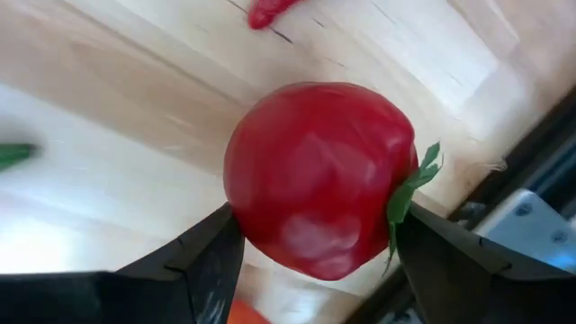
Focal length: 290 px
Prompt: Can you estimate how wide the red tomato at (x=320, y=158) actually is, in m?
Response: 0.051 m

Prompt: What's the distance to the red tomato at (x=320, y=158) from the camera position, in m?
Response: 0.078 m

